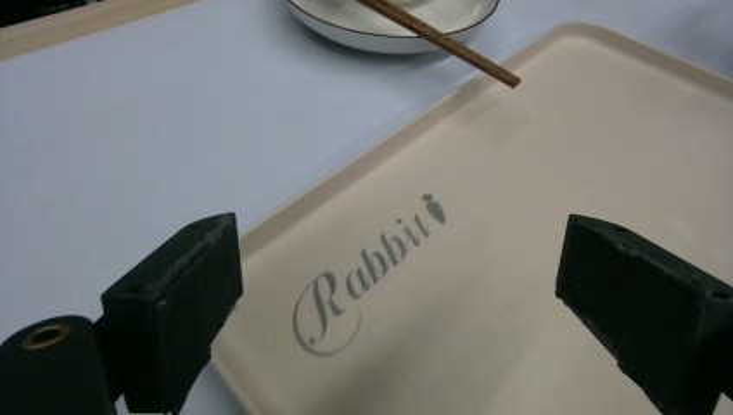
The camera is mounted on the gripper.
The tray near x=519, y=189 is it farther from camera than the point at x=360, y=44? (yes/no)
no
Estimate the distance between the camera and the point at x=386, y=357.
about 6.3 inches
closest to cam between the point at x=92, y=56 and the point at x=401, y=182?
the point at x=401, y=182
The point at x=256, y=230 or the point at x=336, y=68, farther from camera?
the point at x=336, y=68
